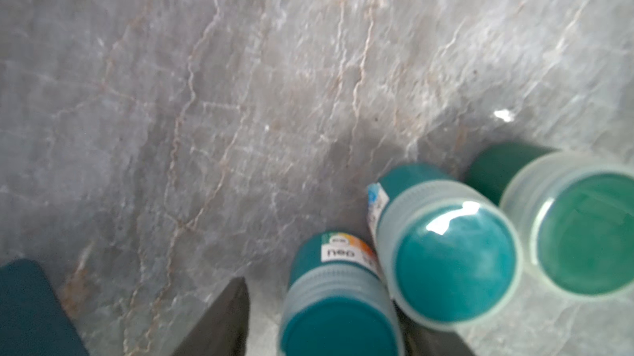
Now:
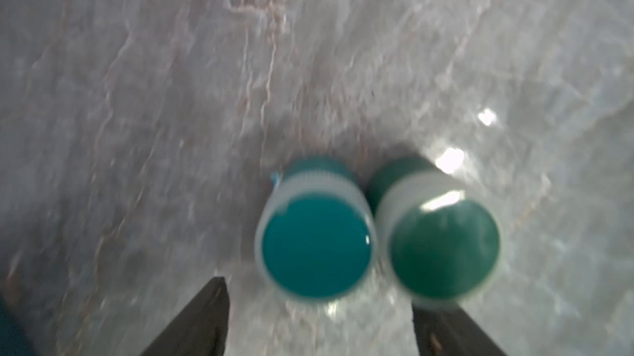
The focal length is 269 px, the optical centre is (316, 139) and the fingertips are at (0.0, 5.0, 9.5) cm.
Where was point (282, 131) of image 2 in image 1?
[375, 114]
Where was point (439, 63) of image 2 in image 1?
[549, 38]
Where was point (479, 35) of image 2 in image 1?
[594, 7]
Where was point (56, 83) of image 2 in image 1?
[138, 64]
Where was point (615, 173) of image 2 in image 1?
out of view
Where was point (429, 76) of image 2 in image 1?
[537, 53]
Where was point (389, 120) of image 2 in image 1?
[491, 100]
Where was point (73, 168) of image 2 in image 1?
[151, 154]
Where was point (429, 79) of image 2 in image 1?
[537, 56]
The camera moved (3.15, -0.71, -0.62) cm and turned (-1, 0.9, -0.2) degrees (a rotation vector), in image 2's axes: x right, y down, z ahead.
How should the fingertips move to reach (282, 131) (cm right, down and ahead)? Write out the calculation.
Match in image 1: (375, 114)
Lens distortion: small
Without the rotation = (375, 114) rotated by (1, -0.9, 0.2) degrees = (371, 110)
Parallax in x = 371 - 282 = 89 px
Pixels from centre = 371 - 316 = 55 px
Depth = (focal length × move right - pixels from centre × move ahead) / parallax = (269 × 3.15 - 55 × (-0.62)) / 89 = (847.35 - (-34.1)) / 89 = 881.45 / 89 = 9.9 cm
Right of the camera = (x - centre x) × depth / focal length = (282 - 316) × 9.9 / 269 = -1.3 cm
Down from the camera = (y - centre y) × depth / focal length = (131 - 139) × 9.9 / 269 = -0.3 cm
From the fingertips = (right, down, depth) - fingertips = (-1.3, -0.3, 9.9) - (0.0, 5.0, 9.5) = (-1.3, -5.3, 0.4) cm
Would closing now pinch that exact spot? no
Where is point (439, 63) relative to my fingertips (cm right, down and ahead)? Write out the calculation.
Match in image 1: (549, 38)
Lens distortion: small
Without the rotation = (549, 38) rotated by (1, -0.9, 0.2) degrees = (544, 35)
Parallax in x = 544 - 439 = 105 px
Pixels from centre = 544 - 316 = 228 px
Depth = (focal length × move right - pixels from centre × move ahead) / parallax = (269 × 3.15 - 228 × (-0.62)) / 105 = (847.35 - (-141.36)) / 105 = 988.71 / 105 = 9.4 cm
Right of the camera ≈ 4.3 cm
Down from the camera ≈ -2.5 cm
From the fingertips = (right, down, depth) - fingertips = (4.3, -2.5, 9.4) - (0.0, 5.0, 9.5) = (4.3, -7.5, -0.1) cm
Would closing now pinch that exact spot? no
